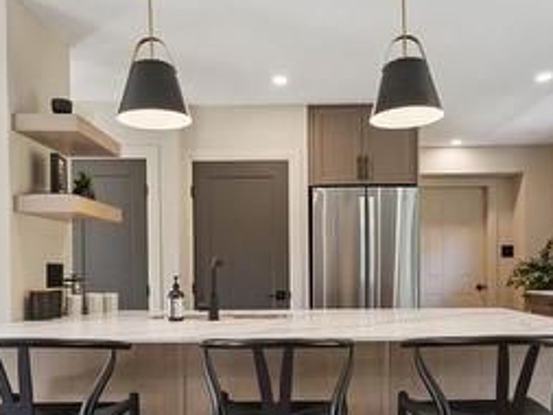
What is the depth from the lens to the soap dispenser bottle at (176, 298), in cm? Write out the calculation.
Edges: (176, 275), (176, 321)
True span across the view ≈ 21.8 cm
Span in the image = 321 - 275 = 46 px
Focal length ≈ 570 px
Depth = focal length * true span / span in the image = 570 * 21.8 / 46 = 270.1 cm
